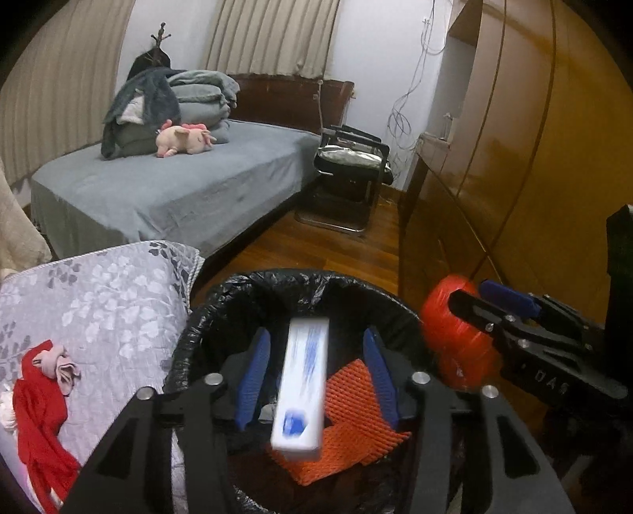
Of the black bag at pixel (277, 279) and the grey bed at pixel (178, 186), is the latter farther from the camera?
yes
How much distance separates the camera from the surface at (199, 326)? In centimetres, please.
22.5 cm from the camera.
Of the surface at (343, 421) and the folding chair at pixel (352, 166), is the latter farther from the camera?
yes
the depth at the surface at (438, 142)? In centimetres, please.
112.7 cm from the camera.
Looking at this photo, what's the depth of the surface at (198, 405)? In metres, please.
That's 0.059 m.
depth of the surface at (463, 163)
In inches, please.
Somewhere near 27.8 in.
